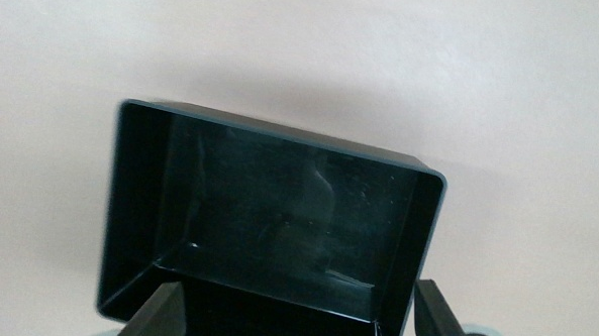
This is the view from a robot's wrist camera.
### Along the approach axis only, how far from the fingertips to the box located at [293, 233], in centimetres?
29.1 centimetres

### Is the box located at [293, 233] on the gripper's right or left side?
Left

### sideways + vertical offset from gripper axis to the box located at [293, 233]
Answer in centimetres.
Left 2.5 centimetres, down 7.9 centimetres

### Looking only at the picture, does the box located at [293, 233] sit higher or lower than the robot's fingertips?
Higher

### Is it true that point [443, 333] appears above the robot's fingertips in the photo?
No

